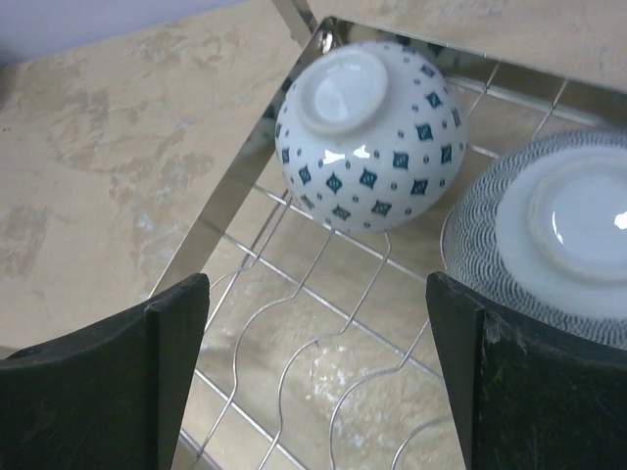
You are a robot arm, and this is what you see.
> I need to know which of the diamond-dotted bowl at (367,137) and the grey-patterned bowl at (558,235) is farther from the camera. Tell me briefly.
the diamond-dotted bowl
> From this vantage point, how far off is point (90,414) (cm)? Tell me briefly.
Looks like 7 cm.
> What's the as-the-crow-flies distance from the diamond-dotted bowl at (367,137) to the grey-patterned bowl at (558,235) (cm)? Tell me briefly.
9 cm or so.
> Along the viewing direction, how far away is point (505,405) (cm)? Tell me briefly.
Approximately 9 cm.
